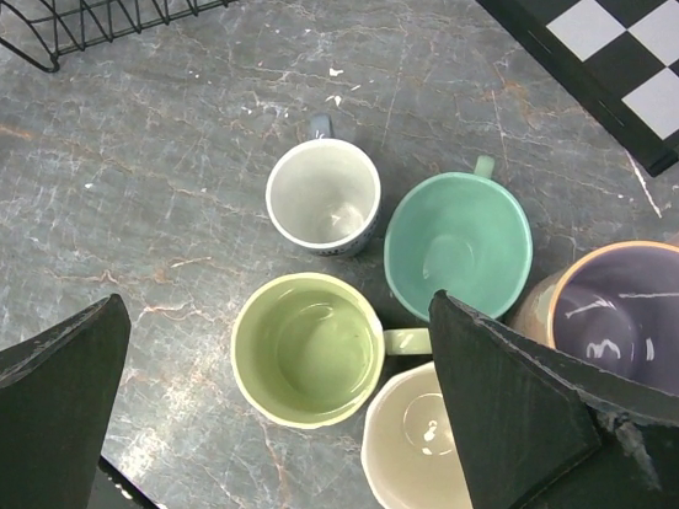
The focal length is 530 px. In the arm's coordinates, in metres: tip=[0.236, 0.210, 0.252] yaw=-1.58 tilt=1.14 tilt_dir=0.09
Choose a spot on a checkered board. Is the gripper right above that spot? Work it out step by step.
Checkered board: at (663, 31)
Where the gripper would land: (350, 351)
Error right in the image ≈ 0.213 m
Error up in the image ≈ 0.202 m
Image right, in the arm's axes = (cos(yaw), sin(yaw)) = (cos(-1.58), sin(-1.58)) = (-0.009, -1.000)
Image up, in the arm's axes = (-sin(yaw), cos(yaw)) = (1.000, -0.009)
Move = error right * image right + error up * image up = 0.213 * (-0.009, -1.000) + 0.202 * (1.000, -0.009) = (0.200, -0.215) m
Target = tip + move = (0.236, 0.210) + (0.200, -0.215) = (0.436, -0.005) m
Distance to move = sqrt(0.200^2 + (-0.215)^2) = 0.294 m
Lined up (within 0.02 m)? 0.294 >= 0.02, so no
